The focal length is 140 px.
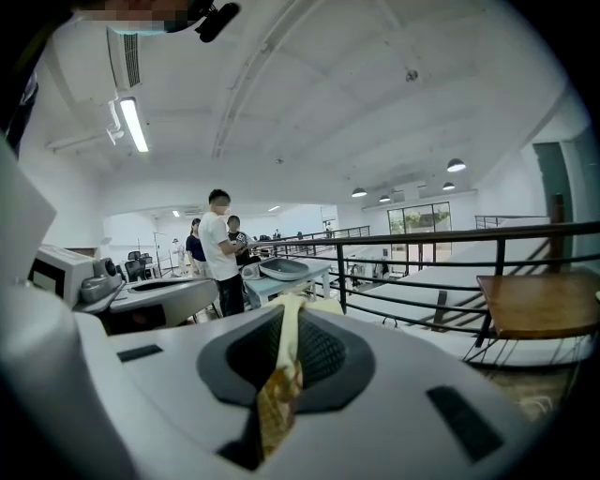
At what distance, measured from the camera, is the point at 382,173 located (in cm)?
508.2

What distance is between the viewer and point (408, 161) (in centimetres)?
405.4

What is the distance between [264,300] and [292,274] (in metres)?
0.293

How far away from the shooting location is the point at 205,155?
2.849m

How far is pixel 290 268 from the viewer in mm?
1302

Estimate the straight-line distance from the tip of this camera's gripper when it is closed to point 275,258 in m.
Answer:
1.279

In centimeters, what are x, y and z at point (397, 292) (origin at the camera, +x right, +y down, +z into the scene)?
(190.1, 98.4, 212.9)

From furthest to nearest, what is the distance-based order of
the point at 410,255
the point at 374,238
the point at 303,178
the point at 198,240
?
the point at 410,255
the point at 303,178
the point at 198,240
the point at 374,238

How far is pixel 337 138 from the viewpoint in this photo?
3.273m

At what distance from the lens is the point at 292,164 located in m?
4.376

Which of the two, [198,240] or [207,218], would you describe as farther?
[198,240]

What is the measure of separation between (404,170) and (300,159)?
14.567 feet

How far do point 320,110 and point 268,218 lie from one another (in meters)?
5.602

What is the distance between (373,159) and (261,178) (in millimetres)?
3961

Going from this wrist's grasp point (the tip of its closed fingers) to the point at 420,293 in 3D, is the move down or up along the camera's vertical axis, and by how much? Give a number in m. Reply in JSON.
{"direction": "down", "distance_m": 0.877}

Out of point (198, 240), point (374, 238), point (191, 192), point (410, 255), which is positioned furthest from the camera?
point (410, 255)

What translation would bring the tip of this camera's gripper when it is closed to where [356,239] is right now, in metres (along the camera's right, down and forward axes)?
(0.599, -0.047, 1.145)

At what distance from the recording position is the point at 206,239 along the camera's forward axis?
1.247 m

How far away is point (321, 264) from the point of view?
147.0cm

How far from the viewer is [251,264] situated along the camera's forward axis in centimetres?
121.5

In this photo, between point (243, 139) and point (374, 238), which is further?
point (243, 139)

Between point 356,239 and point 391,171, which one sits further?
point 391,171

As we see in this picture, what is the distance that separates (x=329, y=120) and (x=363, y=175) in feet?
11.408

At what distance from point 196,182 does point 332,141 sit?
3696 mm

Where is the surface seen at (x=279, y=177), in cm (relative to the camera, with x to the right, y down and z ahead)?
(-41.8, -189.3, 413.6)

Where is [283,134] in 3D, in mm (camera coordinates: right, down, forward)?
(-235, -2516, 2939)

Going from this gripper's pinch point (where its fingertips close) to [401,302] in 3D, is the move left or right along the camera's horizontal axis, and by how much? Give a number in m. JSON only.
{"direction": "right", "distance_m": 0.936}
